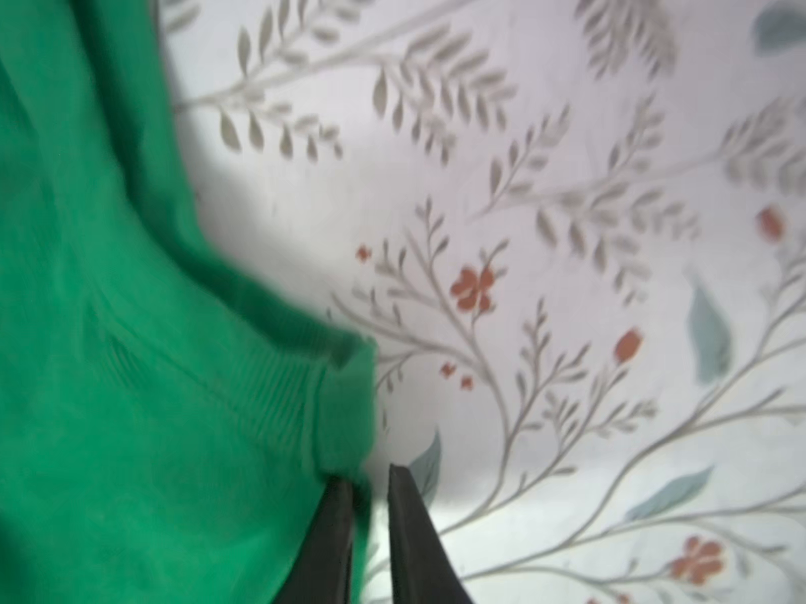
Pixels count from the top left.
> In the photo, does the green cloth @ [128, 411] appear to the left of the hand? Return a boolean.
True
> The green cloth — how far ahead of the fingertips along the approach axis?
0.009 metres
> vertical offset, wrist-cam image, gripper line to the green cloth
Up: 0.018 metres
